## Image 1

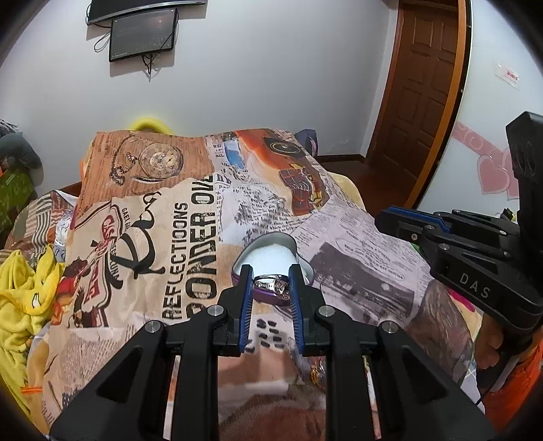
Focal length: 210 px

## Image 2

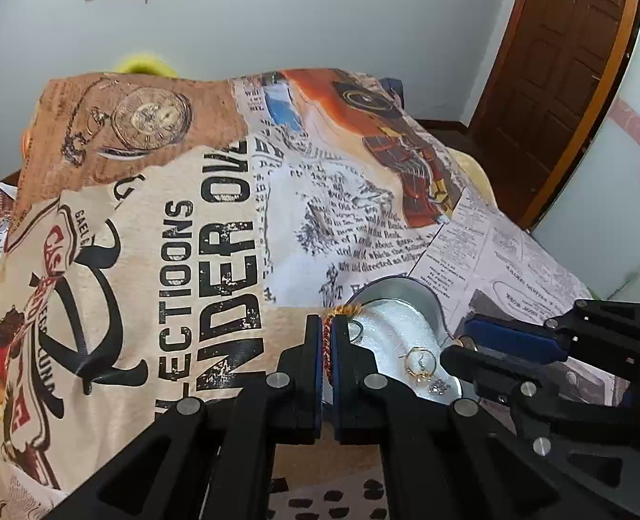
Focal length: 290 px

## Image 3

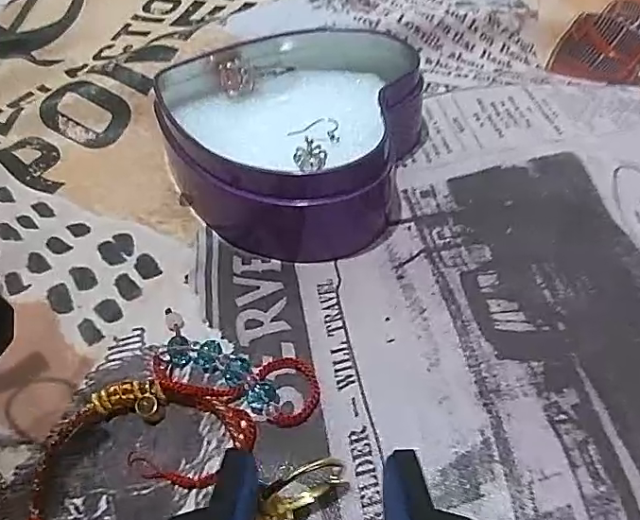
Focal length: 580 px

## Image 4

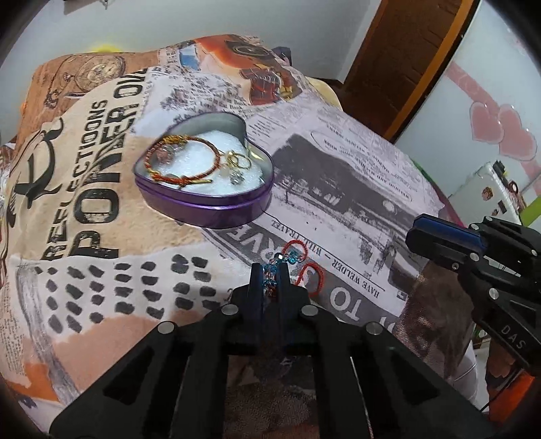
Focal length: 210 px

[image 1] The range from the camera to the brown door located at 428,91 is 115.1 cm.
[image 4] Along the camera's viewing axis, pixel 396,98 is 130.4 cm out.
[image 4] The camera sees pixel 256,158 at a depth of 15.0 cm.
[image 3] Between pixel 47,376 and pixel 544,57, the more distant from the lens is pixel 544,57.
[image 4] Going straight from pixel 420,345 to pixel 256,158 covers 19.3 cm.
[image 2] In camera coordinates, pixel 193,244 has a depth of 19.5 cm.
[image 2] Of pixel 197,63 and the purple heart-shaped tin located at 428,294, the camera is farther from pixel 197,63.
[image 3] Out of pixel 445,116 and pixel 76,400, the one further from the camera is pixel 445,116.
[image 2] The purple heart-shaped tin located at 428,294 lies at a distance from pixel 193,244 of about 16.4 cm.
